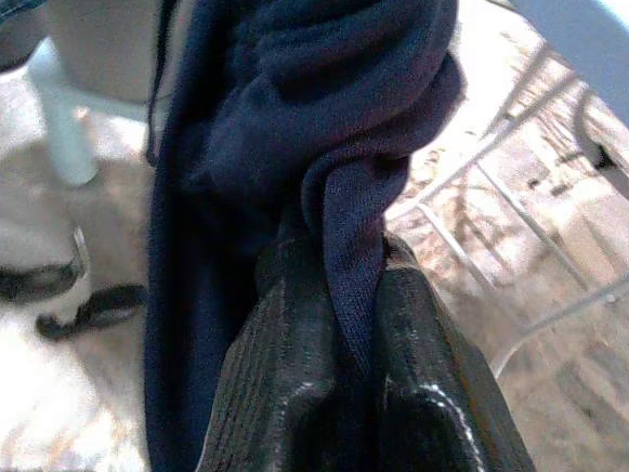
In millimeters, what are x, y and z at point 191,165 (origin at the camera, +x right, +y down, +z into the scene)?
(-31, -18, 109)

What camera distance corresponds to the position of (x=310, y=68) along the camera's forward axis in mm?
76

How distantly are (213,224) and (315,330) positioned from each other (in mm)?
55

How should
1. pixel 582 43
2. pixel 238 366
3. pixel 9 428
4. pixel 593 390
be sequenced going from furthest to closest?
pixel 593 390, pixel 9 428, pixel 582 43, pixel 238 366

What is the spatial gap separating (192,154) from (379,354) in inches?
2.81

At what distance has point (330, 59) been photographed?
7.4cm

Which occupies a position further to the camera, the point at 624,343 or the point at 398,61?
the point at 624,343

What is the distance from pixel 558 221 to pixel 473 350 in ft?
4.023

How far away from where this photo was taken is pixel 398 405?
2.26 inches

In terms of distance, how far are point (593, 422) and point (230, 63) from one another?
1.111 metres

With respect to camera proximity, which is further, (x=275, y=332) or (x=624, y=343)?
(x=624, y=343)

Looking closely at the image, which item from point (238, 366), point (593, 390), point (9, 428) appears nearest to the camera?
point (238, 366)

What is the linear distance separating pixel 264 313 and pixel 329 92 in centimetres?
3.9

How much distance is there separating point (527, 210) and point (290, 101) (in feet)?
3.868

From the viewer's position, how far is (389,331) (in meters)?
0.063

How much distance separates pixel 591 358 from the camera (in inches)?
38.98

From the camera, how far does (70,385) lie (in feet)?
2.430

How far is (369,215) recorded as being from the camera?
2.82 inches

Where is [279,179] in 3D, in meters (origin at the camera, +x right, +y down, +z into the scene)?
(-0.007, -0.011, 0.084)

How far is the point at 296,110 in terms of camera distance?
0.076 m

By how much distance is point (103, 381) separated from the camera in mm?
751

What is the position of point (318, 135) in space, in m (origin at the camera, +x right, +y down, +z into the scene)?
(0.001, -0.017, 0.074)
